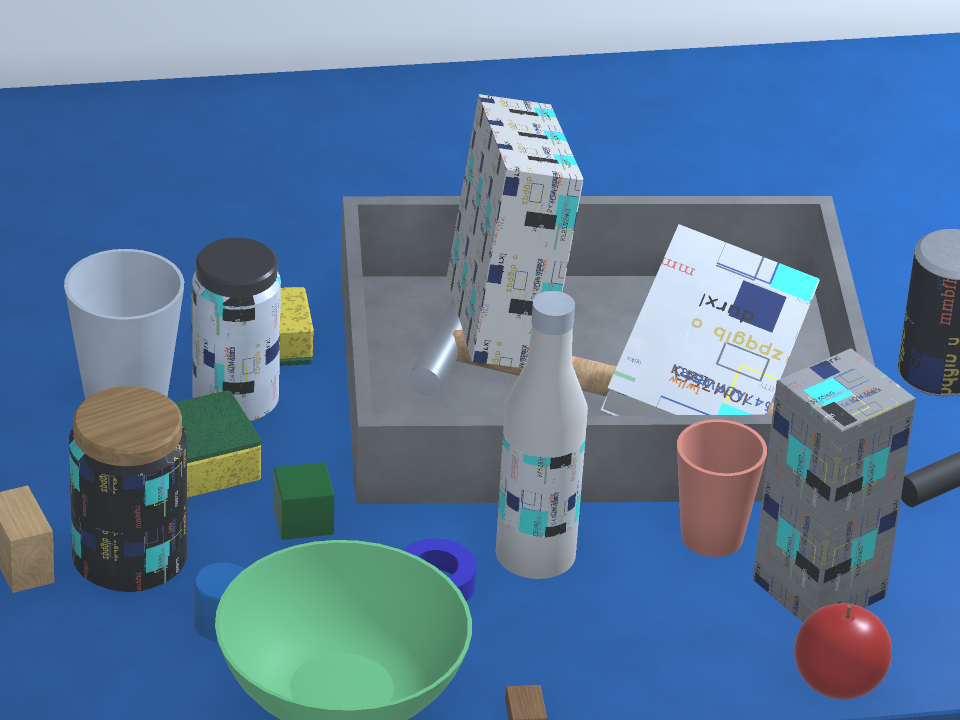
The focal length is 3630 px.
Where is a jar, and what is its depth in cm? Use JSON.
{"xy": [237, 323], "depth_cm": 274.8}
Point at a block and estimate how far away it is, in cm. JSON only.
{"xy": [25, 541], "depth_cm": 262.0}
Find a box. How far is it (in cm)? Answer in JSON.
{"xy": [511, 225], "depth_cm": 271.1}
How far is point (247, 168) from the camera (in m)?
3.093
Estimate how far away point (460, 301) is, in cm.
284.8
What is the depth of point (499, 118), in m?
2.837
